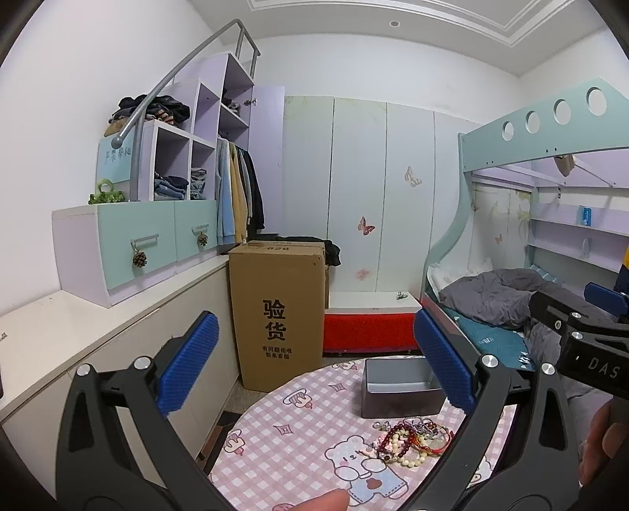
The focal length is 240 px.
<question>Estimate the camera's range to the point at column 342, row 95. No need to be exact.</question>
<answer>The point at column 342, row 95 sits about 1.6 m away.</answer>
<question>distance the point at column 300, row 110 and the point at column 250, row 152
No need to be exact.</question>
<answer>Around 0.5 m.</answer>
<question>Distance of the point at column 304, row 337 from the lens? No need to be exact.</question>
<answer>Its depth is about 1.1 m.</answer>
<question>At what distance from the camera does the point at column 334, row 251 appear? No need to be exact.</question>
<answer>Close to 1.5 m.</answer>
